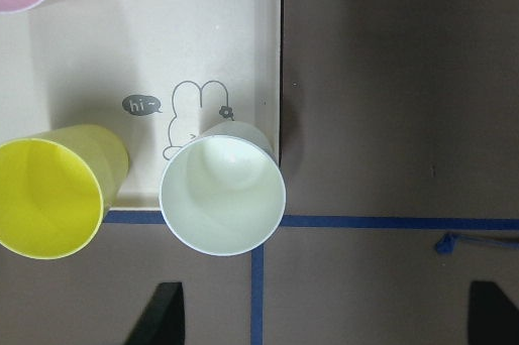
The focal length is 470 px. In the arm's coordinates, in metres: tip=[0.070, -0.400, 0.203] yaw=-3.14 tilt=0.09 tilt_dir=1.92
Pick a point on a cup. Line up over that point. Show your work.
Cup: pixel (45, 187)
Spot straight below the gripper: (303, 144)
Offset right in the picture ≈ -0.184 m
Offset up in the picture ≈ -0.017 m
Picture right, in the arm's axes = (cos(yaw), sin(yaw)) = (cos(-3.14), sin(-3.14)) = (-1.000, -0.002)
Picture up, in the arm's axes = (-sin(yaw), cos(yaw)) = (0.002, -1.000)
Move = offset right × picture right + offset up × picture up = -0.184 × (-1.000, -0.002) + (-0.017) × (0.002, -1.000) = (0.184, 0.017) m
Goal = tip + move = (0.070, -0.400) + (0.184, 0.017) = (0.254, -0.383) m
Length of the move = √(0.184² + 0.017²) = 0.185 m
Lined up already (within 0.02 m)? 0.185 ≥ 0.02, so no
